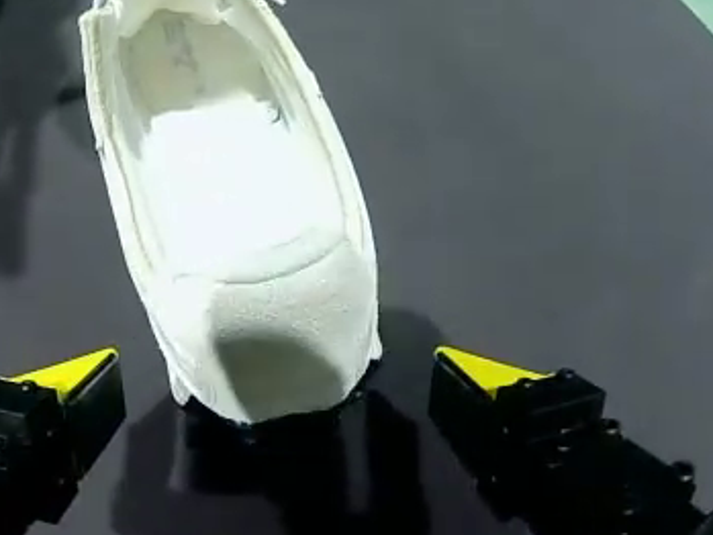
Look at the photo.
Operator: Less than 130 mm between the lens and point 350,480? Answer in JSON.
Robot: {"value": false}
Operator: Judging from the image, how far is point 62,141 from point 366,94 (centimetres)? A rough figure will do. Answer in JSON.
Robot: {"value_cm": 20}
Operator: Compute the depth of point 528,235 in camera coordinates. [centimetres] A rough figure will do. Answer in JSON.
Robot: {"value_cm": 22}
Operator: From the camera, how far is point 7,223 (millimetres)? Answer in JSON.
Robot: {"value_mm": 193}
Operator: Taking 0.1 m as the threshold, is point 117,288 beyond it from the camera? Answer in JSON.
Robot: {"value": true}
